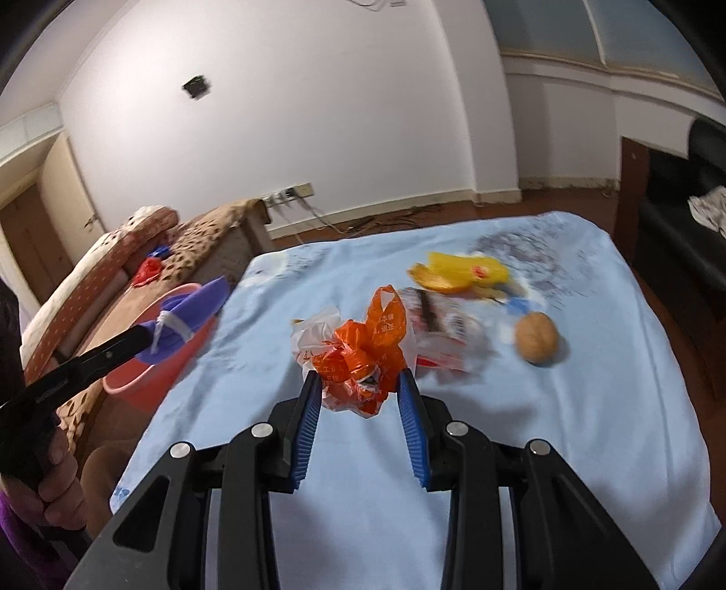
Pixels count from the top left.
Give the depth of the spot at pixel [550, 211] relative to the camera.
roughly 1.29 meters
At what distance from the camera does the spot at pixel [545, 393] appear?
roughly 0.17 meters
farther from camera: the spot at pixel [362, 181] than the spot at pixel [192, 289]? True or false?
true
What distance is the spot at pixel [453, 200] from the camera at?
roughly 1.60 meters
What distance is the spot at pixel [485, 196] from the camera at?
roughly 1.45 meters
Estimate depth: the spot at pixel [504, 470].
roughly 0.06 meters
Based on this photo, what's the distance between the spot at pixel [192, 289] and the spot at pixel [550, 211]?
roughly 1.74 meters
